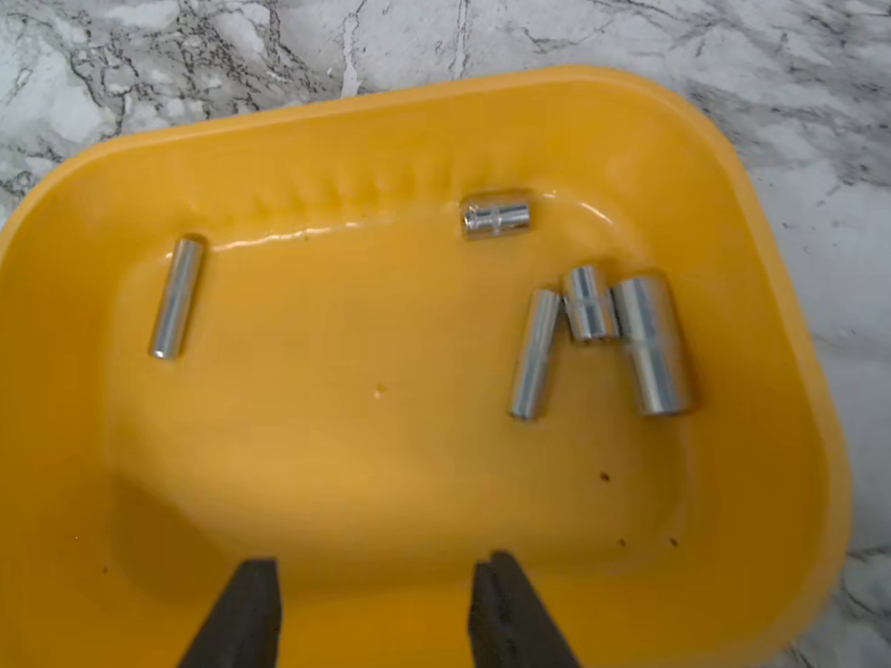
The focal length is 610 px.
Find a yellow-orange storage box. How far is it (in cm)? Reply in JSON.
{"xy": [0, 381], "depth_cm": 19.3}
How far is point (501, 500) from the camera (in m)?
0.215
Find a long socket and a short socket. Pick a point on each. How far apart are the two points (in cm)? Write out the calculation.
Long socket: at (176, 309), depth ≈ 24.4 cm
Short socket: at (497, 217), depth ≈ 24.0 cm
Gap across the image ≈ 13.3 cm
Depth gap = 24.4 − 24.0 = 0.4 cm
Straight-line distance = √(gap across the image² + depth gap²) = √(13.3² + 0.4²) = 13.3 cm
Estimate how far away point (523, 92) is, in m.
0.205
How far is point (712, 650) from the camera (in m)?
0.142
